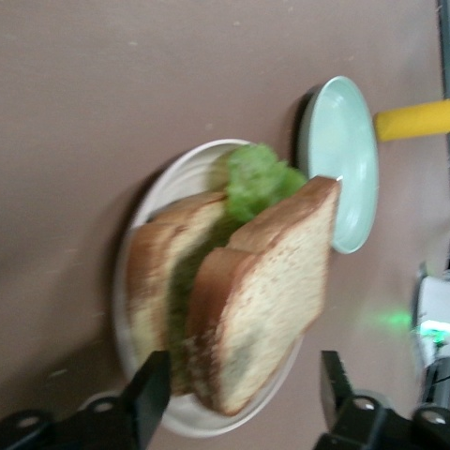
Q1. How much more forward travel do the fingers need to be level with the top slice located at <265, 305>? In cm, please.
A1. about 2.9 cm

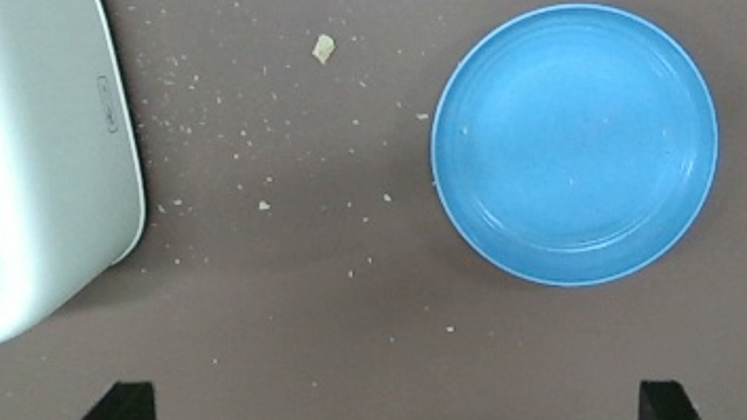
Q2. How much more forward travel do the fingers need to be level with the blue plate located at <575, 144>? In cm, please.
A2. about 41.8 cm

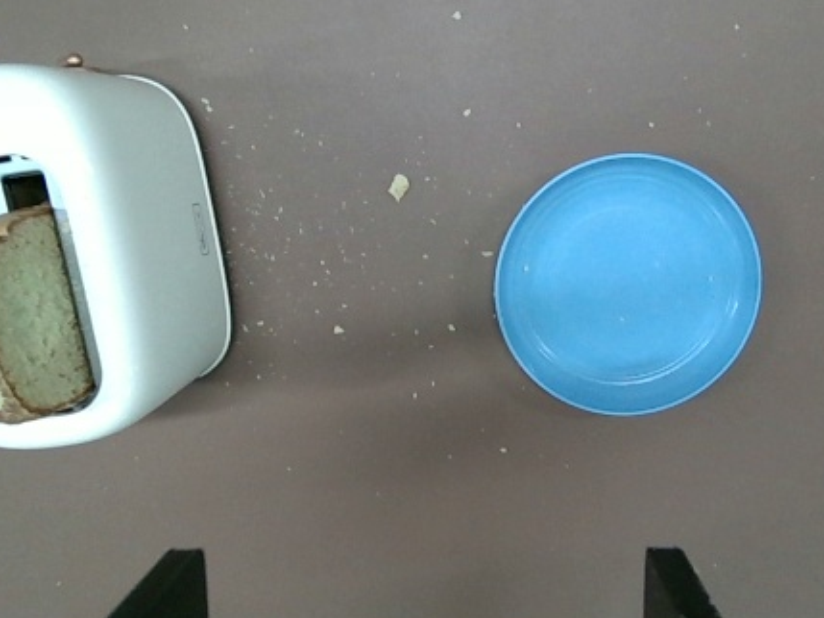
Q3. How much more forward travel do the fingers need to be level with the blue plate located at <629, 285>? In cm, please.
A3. about 41.1 cm

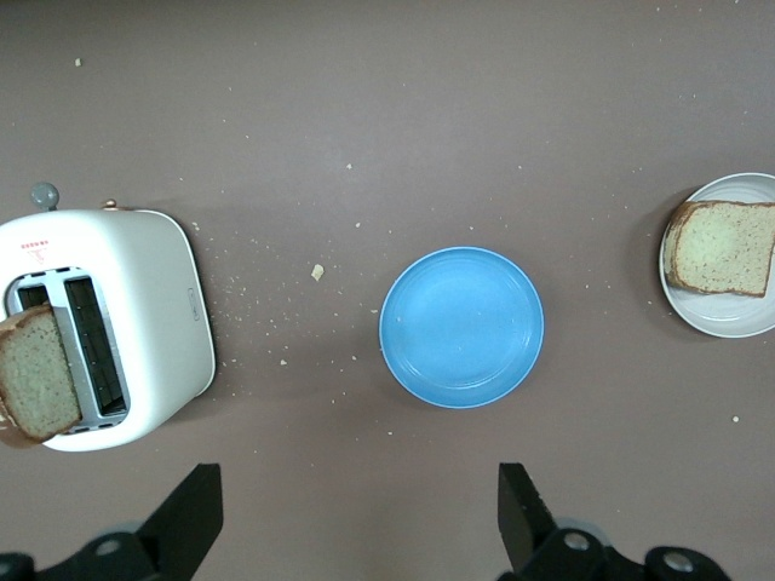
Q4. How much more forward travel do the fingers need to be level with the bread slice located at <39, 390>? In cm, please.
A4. about 21.8 cm

